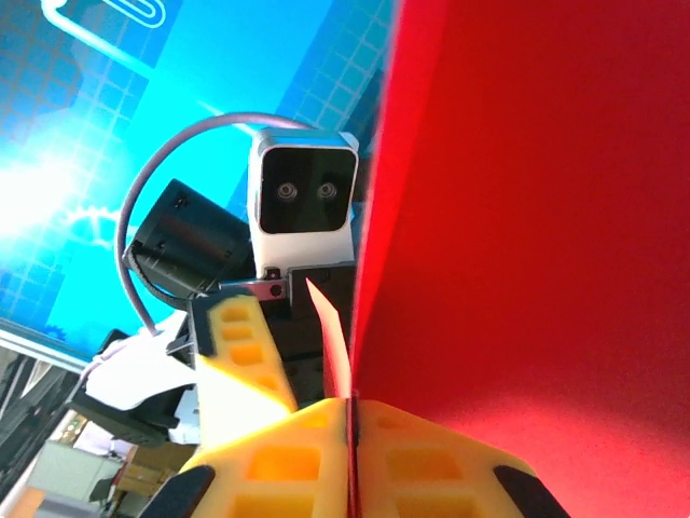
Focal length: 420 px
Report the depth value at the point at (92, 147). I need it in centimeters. around 68.1 centimeters
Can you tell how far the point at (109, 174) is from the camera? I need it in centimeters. around 69.8 centimeters
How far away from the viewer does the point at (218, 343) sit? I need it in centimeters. around 14.3 centimeters
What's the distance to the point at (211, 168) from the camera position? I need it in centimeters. around 68.1 centimeters
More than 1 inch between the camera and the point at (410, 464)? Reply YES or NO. YES
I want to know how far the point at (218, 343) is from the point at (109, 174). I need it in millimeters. around 681 millimeters
